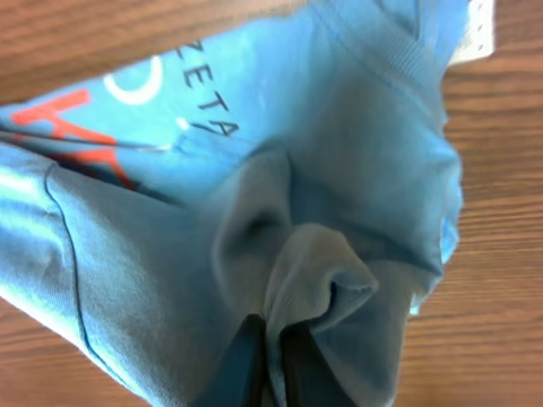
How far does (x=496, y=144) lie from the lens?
7.48 inches

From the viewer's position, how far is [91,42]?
0.20 metres

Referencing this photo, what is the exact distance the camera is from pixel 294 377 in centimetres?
6.2

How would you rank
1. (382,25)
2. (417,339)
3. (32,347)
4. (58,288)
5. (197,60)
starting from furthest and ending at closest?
(32,347) → (417,339) → (58,288) → (197,60) → (382,25)

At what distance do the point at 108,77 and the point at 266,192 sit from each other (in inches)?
4.12

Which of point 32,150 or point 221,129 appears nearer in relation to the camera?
point 221,129

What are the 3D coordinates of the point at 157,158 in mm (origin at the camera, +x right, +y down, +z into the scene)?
(-64, -25, 208)

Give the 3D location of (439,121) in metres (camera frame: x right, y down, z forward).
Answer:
(0.077, -0.038, 0.167)

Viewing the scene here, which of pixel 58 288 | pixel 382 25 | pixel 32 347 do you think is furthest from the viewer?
pixel 32 347

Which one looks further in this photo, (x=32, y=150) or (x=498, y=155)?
(x=32, y=150)

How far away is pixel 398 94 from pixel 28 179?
206 mm

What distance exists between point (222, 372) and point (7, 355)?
382 millimetres

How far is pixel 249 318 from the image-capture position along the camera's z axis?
0.09 meters

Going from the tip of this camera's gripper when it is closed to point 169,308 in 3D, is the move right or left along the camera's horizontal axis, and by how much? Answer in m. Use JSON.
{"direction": "left", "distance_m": 0.053}

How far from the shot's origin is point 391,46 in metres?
0.16

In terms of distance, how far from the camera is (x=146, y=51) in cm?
19.5

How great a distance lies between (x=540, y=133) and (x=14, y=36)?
0.29 meters

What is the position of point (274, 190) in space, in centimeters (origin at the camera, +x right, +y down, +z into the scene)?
(0.1, -0.6, 17.9)

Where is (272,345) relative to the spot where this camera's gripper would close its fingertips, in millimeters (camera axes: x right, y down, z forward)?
(0, -1, -10)

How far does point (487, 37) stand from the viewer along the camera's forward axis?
16.9 cm

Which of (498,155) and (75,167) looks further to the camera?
(75,167)

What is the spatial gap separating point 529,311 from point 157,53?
0.28 metres

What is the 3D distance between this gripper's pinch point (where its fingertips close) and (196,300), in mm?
105

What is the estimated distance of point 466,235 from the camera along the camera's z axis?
0.709 ft

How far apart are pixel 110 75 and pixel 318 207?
0.13 m

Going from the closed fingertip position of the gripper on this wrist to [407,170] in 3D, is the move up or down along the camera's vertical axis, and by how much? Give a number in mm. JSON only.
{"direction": "up", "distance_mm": 50}

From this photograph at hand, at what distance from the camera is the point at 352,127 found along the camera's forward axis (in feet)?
0.56
